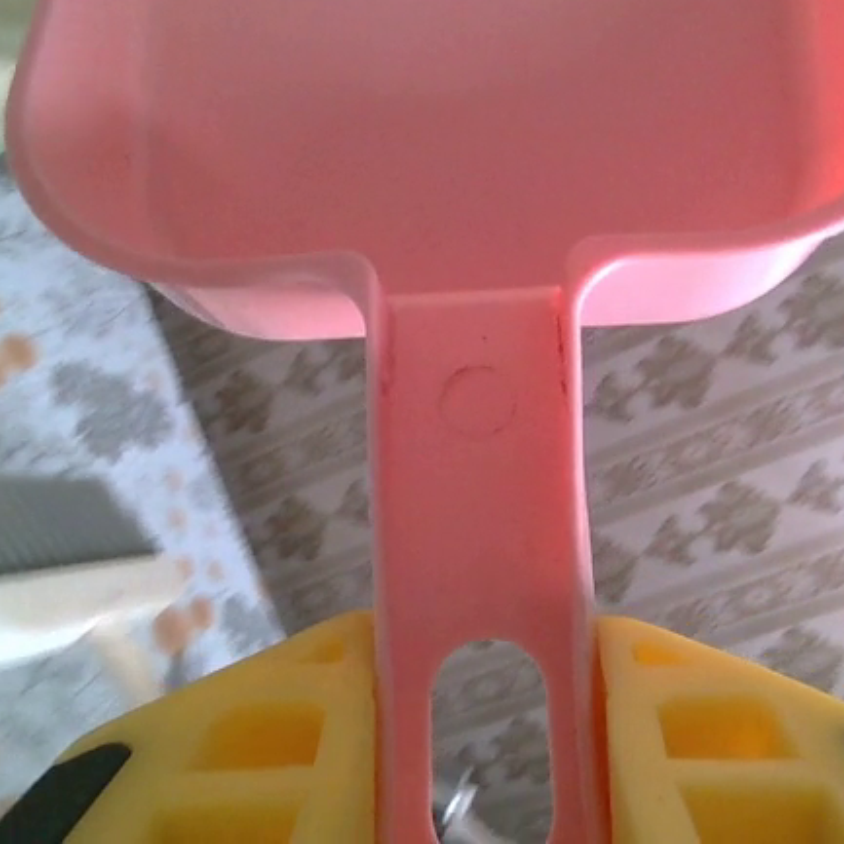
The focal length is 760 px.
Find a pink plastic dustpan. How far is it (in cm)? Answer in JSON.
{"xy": [457, 133], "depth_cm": 13.3}
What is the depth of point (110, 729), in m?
0.067
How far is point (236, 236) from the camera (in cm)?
13.0
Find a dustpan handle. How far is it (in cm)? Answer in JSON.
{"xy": [474, 377], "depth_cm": 8.9}
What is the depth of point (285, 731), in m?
0.073
